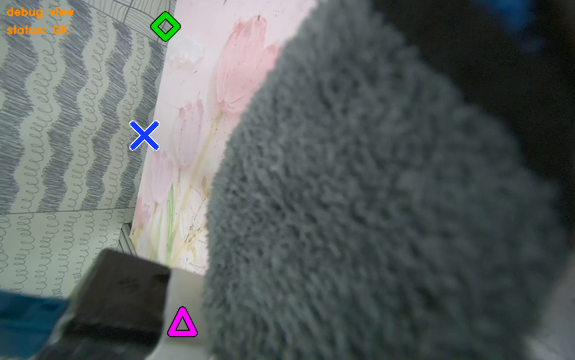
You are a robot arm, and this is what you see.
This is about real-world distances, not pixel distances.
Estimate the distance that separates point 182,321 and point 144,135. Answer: 48.3 cm
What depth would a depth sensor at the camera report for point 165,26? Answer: 39.7 cm
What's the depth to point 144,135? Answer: 44.4 cm
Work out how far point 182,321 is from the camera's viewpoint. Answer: 6.9 cm
